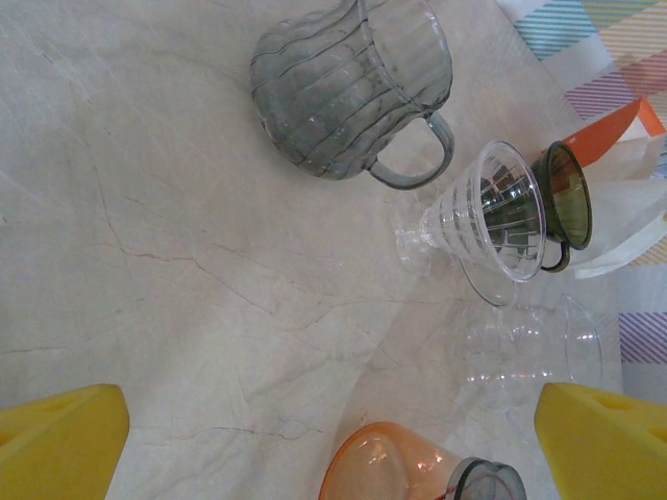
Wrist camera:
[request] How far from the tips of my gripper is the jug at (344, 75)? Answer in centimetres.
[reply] 17.9 cm in a straight line.
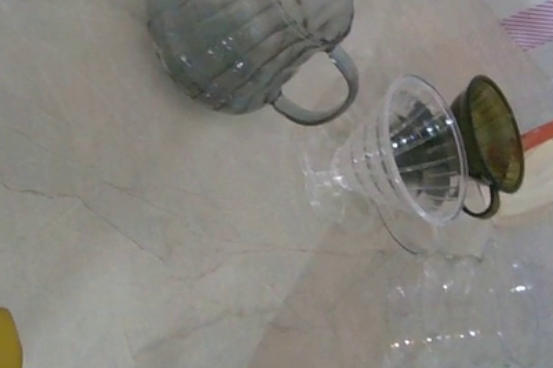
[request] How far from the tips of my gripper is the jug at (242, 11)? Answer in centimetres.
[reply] 22.0 cm in a straight line.
